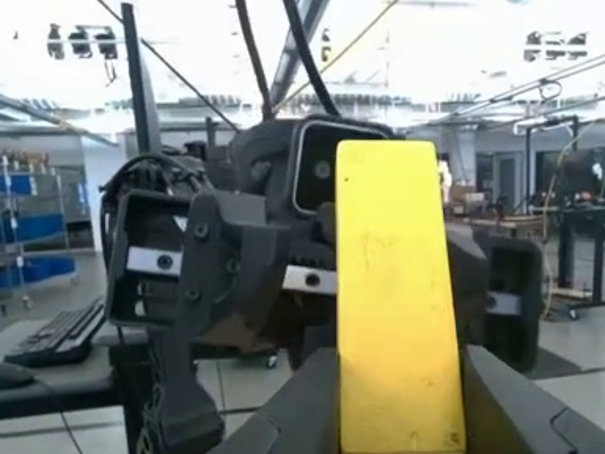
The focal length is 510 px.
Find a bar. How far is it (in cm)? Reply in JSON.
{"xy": [396, 299], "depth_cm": 11.3}
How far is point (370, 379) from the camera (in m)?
0.105
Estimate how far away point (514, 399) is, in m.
0.079
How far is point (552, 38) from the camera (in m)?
4.737
